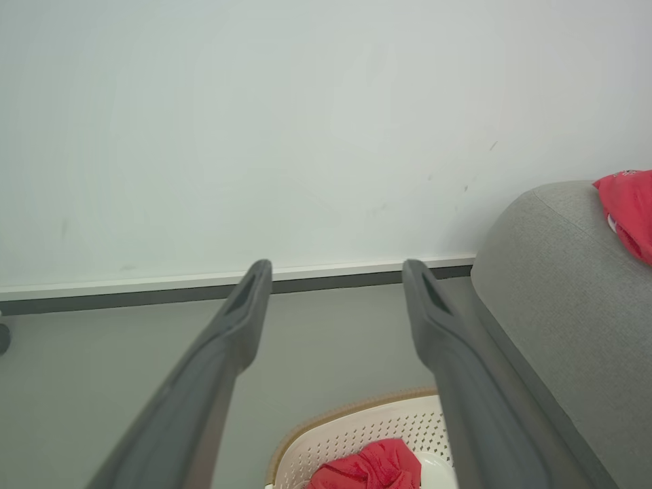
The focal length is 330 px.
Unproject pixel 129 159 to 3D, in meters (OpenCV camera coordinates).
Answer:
(-0.312, -0.136, 0.529)

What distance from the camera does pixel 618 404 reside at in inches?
14.69

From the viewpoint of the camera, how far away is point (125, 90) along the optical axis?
0.477 m

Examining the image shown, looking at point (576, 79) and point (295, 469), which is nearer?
point (295, 469)

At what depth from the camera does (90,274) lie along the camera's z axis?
24.65 inches

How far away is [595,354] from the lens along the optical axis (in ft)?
1.326

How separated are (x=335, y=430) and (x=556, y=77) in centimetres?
70.9

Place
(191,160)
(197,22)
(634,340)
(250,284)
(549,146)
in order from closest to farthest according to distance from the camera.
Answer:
(250,284), (634,340), (197,22), (191,160), (549,146)

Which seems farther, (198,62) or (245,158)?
(245,158)

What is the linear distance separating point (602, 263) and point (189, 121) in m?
0.631

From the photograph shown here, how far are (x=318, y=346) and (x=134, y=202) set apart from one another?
0.426 meters

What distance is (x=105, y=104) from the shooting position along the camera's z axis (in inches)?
18.92

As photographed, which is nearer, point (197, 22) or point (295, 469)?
point (295, 469)

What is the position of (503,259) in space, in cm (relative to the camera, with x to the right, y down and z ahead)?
(31.6, 2.5, 56.4)

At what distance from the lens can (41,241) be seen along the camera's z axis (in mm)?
571

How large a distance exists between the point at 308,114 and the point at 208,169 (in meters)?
0.192

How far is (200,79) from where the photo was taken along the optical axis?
488 mm

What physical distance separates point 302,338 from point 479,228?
18.75 inches

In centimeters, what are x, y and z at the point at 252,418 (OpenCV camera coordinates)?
(-11.9, 28.5, 52.5)

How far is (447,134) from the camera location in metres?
0.610

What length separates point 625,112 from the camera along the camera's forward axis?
2.139ft

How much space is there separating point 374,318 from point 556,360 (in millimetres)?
345

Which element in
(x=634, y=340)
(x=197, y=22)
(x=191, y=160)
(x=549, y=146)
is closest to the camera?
(x=634, y=340)
